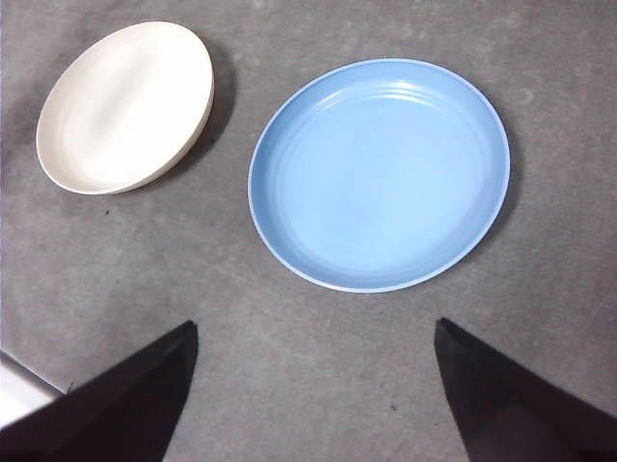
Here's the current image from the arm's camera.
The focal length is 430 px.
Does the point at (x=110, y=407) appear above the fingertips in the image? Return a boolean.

False.

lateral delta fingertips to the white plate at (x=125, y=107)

Left: 19.9 centimetres.

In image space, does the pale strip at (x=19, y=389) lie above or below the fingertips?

Below.

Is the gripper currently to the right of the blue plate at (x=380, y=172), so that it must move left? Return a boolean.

False

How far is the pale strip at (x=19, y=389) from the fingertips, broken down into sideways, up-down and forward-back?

Left: 25.7 centimetres, down: 19.3 centimetres and forward: 19.6 centimetres.

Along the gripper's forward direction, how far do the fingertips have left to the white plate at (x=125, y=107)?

36.9 centimetres.

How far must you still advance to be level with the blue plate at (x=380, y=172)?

24.3 centimetres.

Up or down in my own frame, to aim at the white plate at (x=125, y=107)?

Up.

